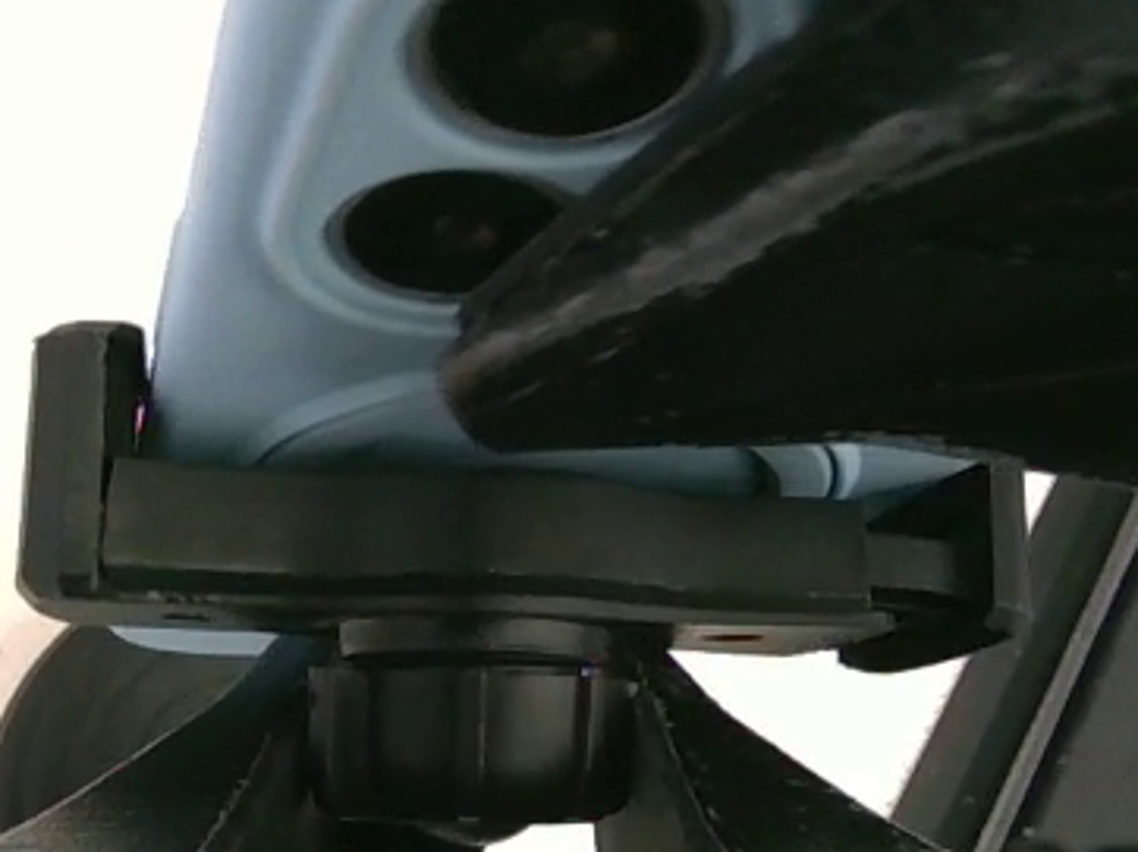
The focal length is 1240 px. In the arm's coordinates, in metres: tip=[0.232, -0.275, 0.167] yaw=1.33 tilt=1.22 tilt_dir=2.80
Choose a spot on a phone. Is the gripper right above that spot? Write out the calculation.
Phone: pixel (416, 190)
Spot straight below the gripper: (470, 633)
Error right in the picture ≈ -0.024 m
Error up in the picture ≈ 0.010 m
Picture right, in the arm's axes = (cos(yaw), sin(yaw)) = (cos(1.33), sin(1.33)) = (0.238, 0.971)
Picture up, in the arm's axes = (-sin(yaw), cos(yaw)) = (-0.971, 0.238)
Move = error right * picture right + error up * picture up = -0.024 * (0.238, 0.971) + 0.010 * (-0.971, 0.238) = (-0.015, -0.021) m
New position = tip + move = (0.232, -0.275) + (-0.015, -0.021) = (0.217, -0.296) m
Length of the move = sqrt((-0.015)^2 + (-0.021)^2) = 0.026 m
Lined up (within 0.02 m)? 0.026 >= 0.02, so no
